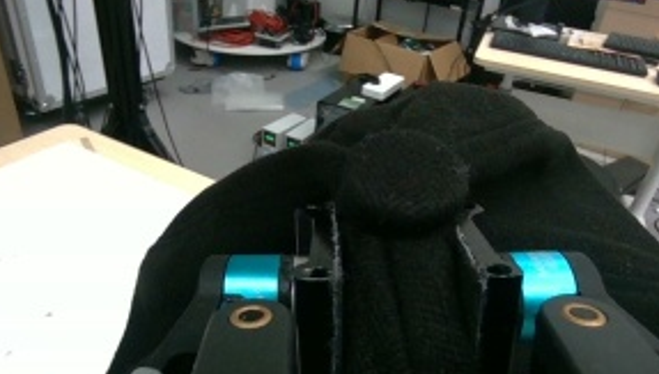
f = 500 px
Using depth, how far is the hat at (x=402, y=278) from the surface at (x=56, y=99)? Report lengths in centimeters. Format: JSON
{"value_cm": 226.7}
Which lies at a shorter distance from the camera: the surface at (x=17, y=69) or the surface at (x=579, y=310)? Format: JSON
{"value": "surface at (x=579, y=310)"}
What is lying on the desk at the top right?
Computer keyboards are lying on the desk.
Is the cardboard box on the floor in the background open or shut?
The cardboard box is open.
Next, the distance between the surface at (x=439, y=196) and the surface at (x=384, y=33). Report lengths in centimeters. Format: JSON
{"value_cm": 296.2}
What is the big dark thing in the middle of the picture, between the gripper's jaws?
It is a piece of soft black fabric with a round, button-like lump, which looks like a hat.
